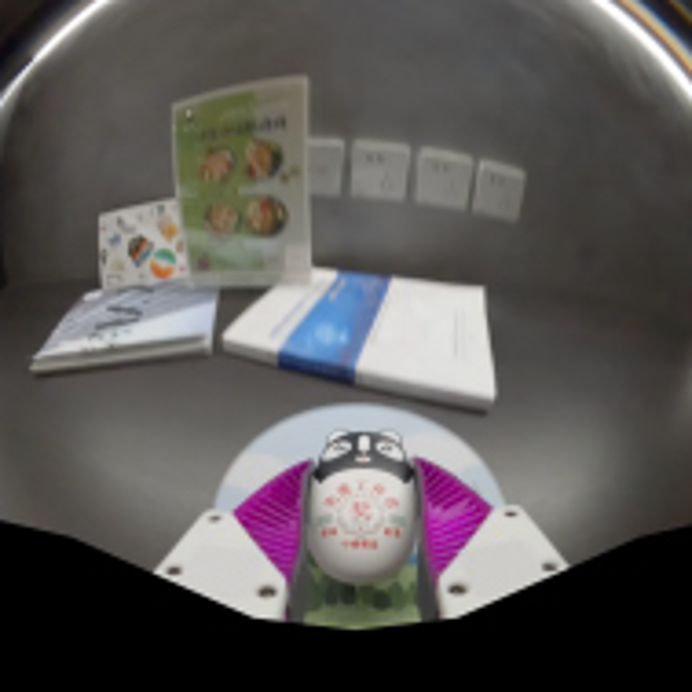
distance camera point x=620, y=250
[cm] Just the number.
47.6
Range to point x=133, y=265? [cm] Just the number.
48.3
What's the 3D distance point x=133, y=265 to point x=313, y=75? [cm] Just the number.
45.4
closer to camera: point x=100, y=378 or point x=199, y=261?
point x=100, y=378
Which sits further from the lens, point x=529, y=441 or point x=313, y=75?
point x=313, y=75
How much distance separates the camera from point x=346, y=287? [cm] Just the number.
46.1
